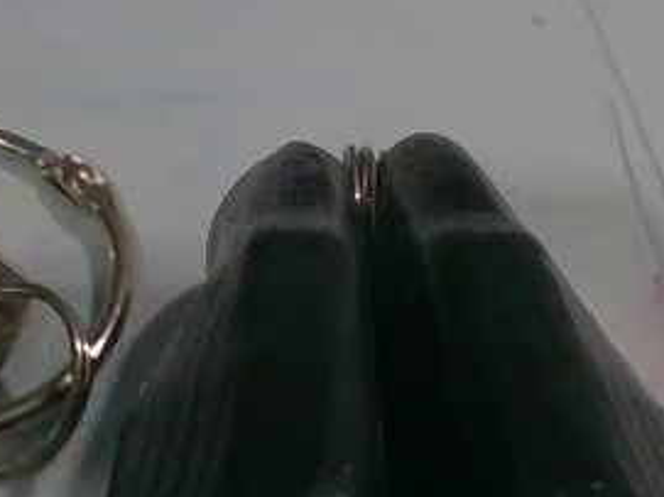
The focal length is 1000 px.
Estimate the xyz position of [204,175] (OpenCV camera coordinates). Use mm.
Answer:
(-15, -9, 118)

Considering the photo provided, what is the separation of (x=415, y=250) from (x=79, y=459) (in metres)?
0.041

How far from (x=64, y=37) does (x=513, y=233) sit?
0.253 ft

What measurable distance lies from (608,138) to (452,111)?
0.86 inches

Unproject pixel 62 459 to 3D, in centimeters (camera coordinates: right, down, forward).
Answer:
(-2.6, 2.0, 9.4)

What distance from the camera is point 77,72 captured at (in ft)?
0.408

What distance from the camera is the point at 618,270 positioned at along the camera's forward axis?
0.121 meters

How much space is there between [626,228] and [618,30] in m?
0.041

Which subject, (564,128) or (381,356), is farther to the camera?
(564,128)

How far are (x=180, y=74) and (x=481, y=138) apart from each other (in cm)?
4.1

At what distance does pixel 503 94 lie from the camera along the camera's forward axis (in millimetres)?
136

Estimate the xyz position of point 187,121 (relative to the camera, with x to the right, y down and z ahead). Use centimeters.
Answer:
(-1.8, -1.6, 12.3)

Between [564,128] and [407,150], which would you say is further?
[564,128]

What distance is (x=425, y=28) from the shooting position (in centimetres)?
14.2

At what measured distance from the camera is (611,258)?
122 millimetres

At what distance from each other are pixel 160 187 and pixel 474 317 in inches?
2.25

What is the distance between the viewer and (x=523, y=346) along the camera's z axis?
66mm

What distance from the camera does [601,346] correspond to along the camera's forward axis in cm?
7.2

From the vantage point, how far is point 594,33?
14.9cm

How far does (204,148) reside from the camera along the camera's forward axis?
0.395 feet
